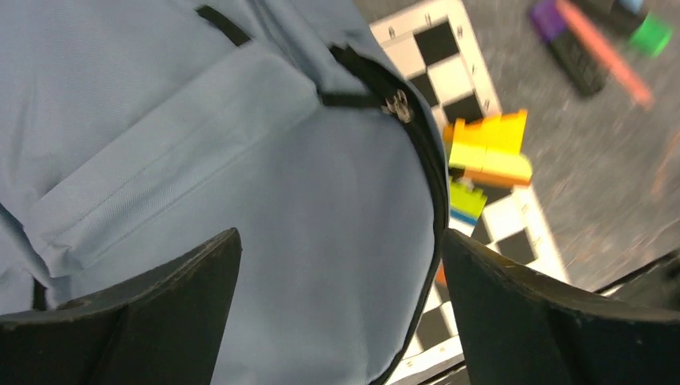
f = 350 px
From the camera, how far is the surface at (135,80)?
approx. 8.8 inches
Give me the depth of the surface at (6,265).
approx. 9.7 inches
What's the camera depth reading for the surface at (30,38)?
approx. 8.5 inches
